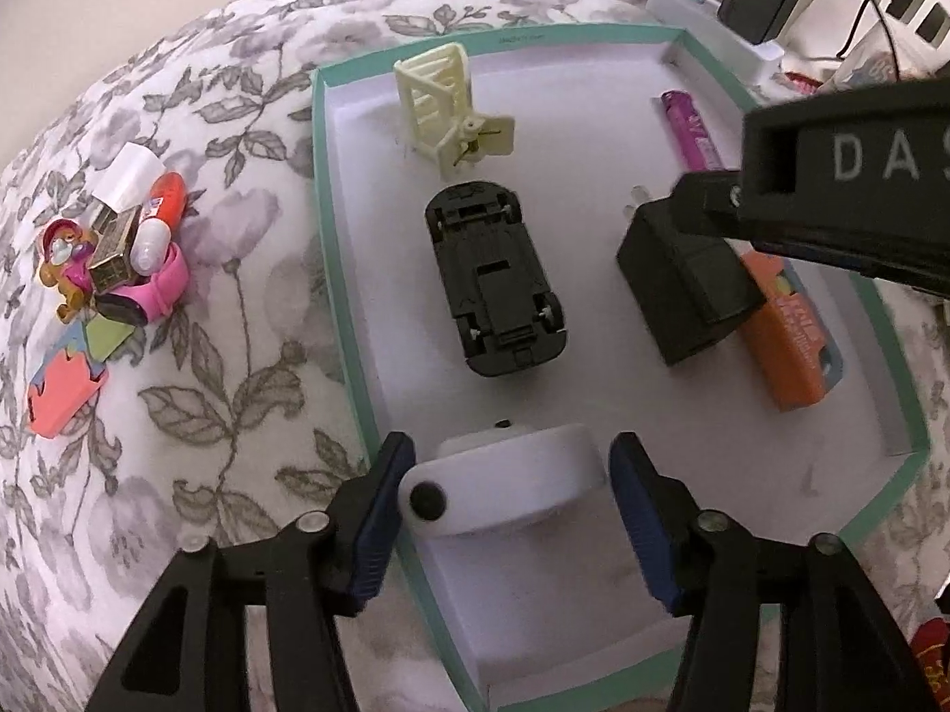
Input: I'm wondering whether the upturned black toy car seen at <494, 289> is less wide than 0.7 in.
Output: No
Input: which one is more distant the black charger plug seen at <689, 282> or the white smartwatch seen at <505, 493>
Output: black charger plug
Input: From the cream plastic toy seen at <443, 97>, how far is the black charger plug seen at <689, 282>? Give it in inches. Digits only.
Output: 4.3
